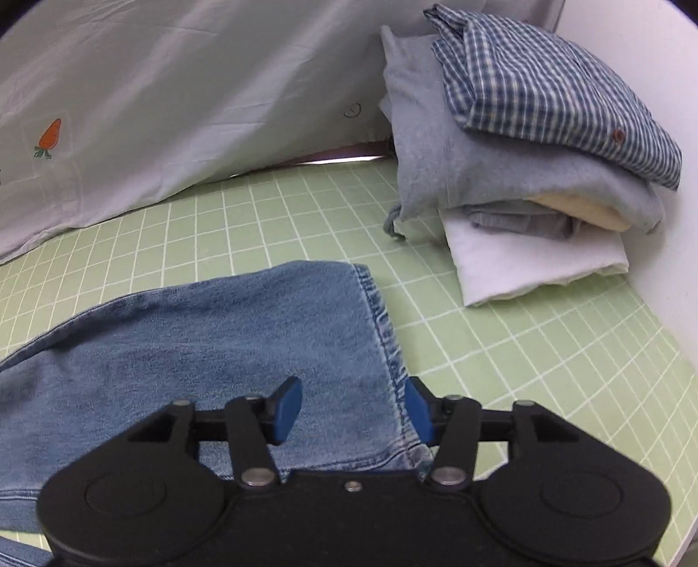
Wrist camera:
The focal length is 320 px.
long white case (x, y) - no long white case visible
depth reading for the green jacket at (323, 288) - not visible
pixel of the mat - (545, 371)
